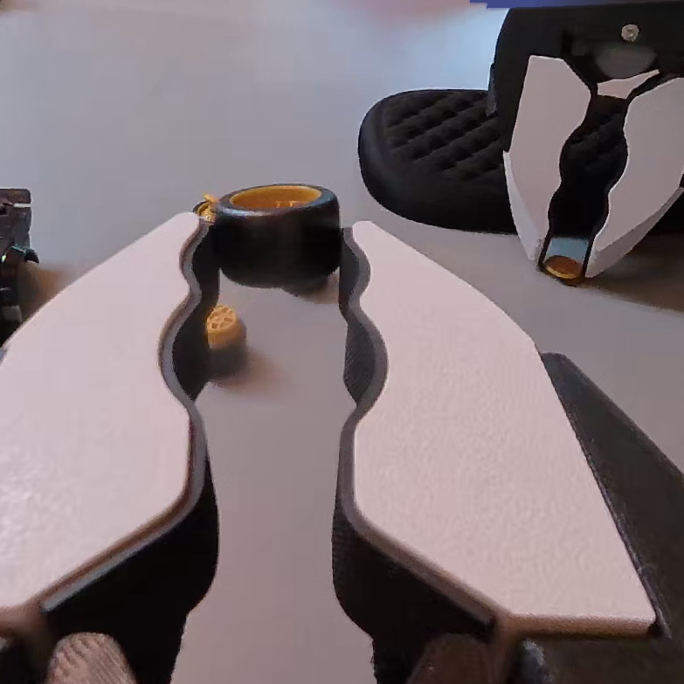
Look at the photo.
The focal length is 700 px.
<question>farther from camera: pixel (64, 611) than the grey table at (171, 76)?</question>
<answer>no</answer>
<question>farther from camera: the black tyre at (276, 235) than pixel (476, 457)?</question>
<answer>yes</answer>
<question>farther from camera: pixel (641, 404) than pixel (360, 636)?</question>
<answer>yes</answer>
